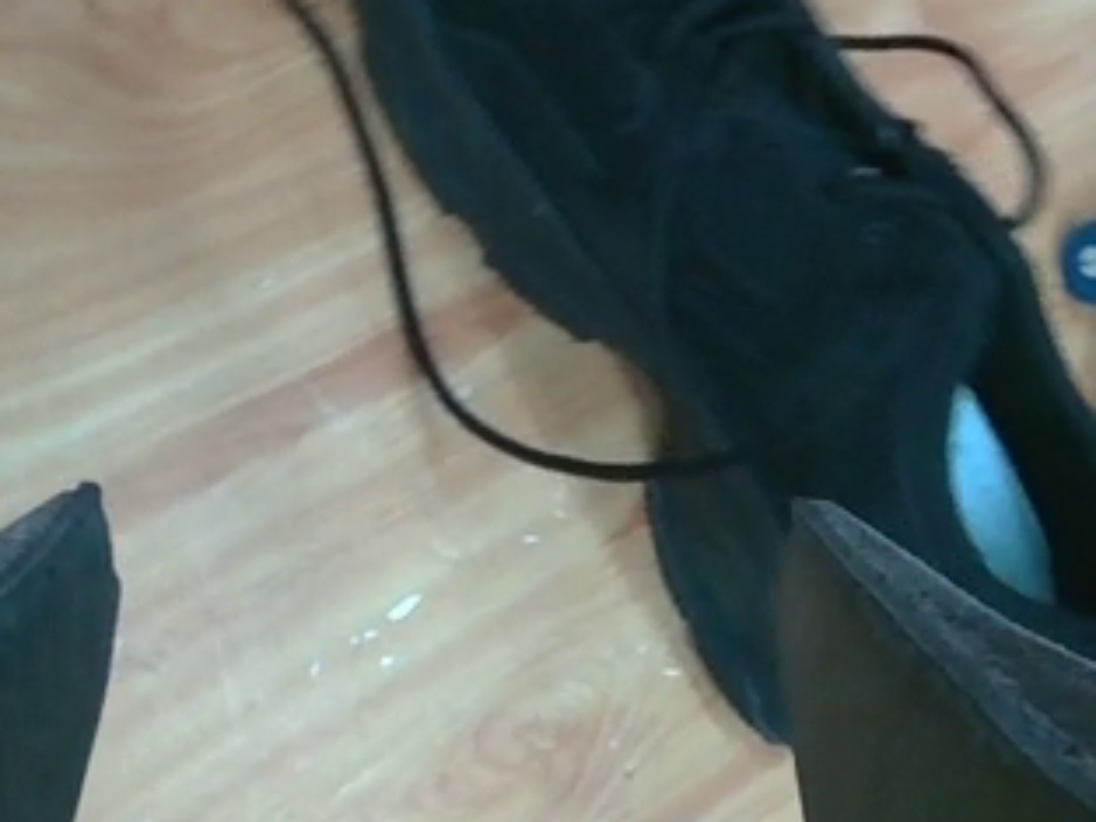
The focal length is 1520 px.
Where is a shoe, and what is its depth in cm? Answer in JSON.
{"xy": [705, 201], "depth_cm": 32.9}
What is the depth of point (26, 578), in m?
0.116
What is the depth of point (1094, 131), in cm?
50.0
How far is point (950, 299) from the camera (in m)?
0.314
